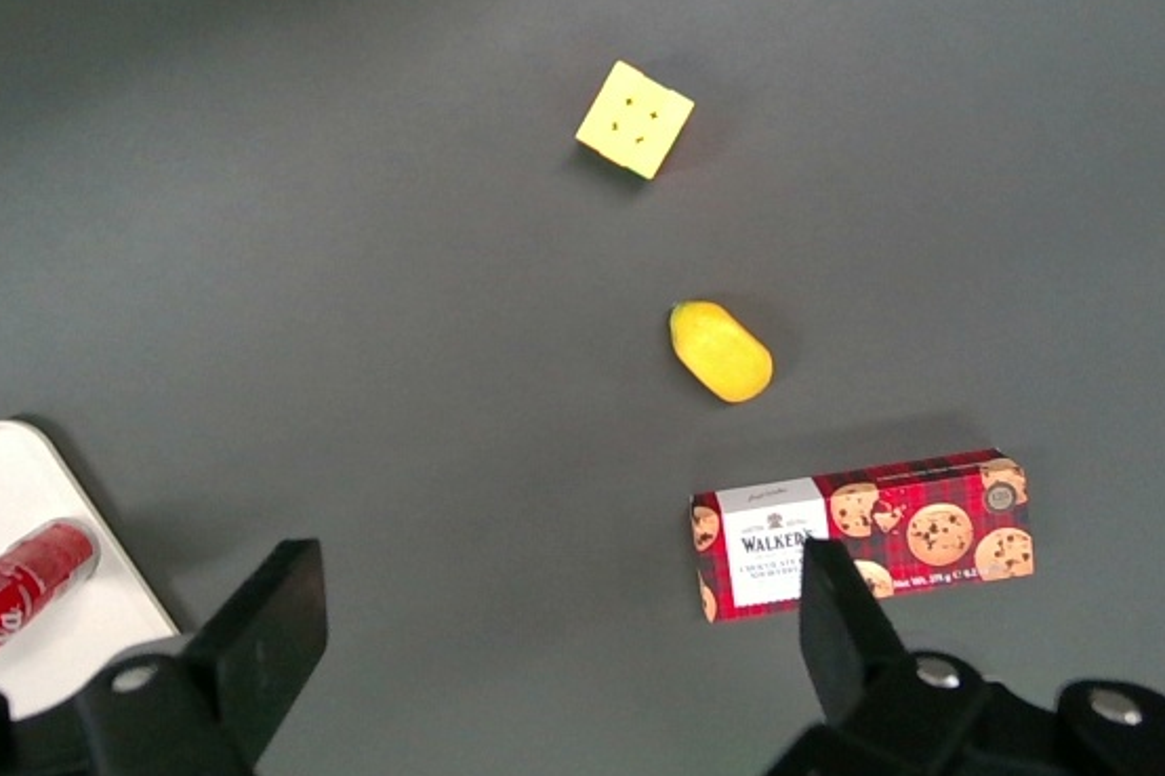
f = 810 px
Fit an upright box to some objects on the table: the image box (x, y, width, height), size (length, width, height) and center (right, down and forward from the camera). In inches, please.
1. yellow mango: [669, 301, 105, 103]; [3.2, 1.9, 1.9]; [3.8, -1.2, 22.8] in

